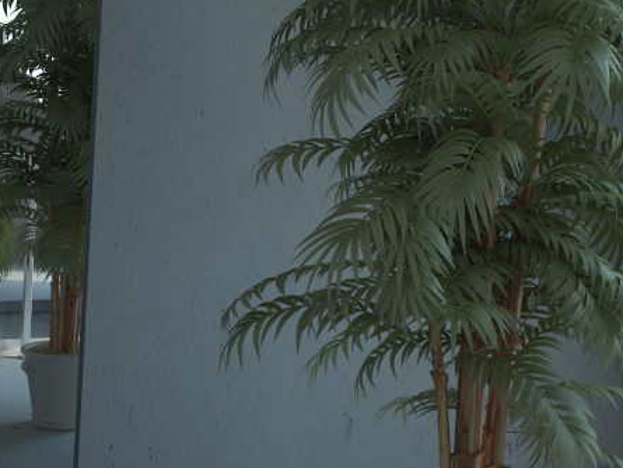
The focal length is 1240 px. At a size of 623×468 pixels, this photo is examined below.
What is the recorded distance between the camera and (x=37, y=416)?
3.05 metres

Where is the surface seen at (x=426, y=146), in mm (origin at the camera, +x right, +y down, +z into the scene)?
(223, -170, 2402)

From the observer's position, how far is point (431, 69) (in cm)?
234

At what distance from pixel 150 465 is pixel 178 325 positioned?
366 millimetres

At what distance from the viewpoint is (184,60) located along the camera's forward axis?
3137 millimetres

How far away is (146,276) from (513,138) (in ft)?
3.96

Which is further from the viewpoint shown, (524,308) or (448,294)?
(524,308)

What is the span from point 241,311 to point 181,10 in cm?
81

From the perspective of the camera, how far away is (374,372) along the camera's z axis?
11.7 ft

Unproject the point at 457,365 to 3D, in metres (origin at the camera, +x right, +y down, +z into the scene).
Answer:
(0.26, 0.23, 2.24)

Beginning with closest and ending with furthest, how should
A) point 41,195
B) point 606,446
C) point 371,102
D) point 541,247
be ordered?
point 541,247 → point 41,195 → point 371,102 → point 606,446

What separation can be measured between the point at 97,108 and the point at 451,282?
1227mm

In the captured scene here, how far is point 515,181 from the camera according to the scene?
2.33 m

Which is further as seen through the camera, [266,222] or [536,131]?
[266,222]

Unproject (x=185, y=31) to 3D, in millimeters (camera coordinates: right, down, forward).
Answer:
(-319, -513, 3130)

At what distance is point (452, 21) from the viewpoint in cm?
226

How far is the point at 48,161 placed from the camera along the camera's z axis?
2.99 metres

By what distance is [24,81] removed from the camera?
294 cm

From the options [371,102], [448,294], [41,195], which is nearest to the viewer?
[448,294]

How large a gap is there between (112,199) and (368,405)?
1.00 m

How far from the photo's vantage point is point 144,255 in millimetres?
3141

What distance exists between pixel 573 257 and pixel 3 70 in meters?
1.45

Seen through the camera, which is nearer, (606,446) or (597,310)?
(597,310)
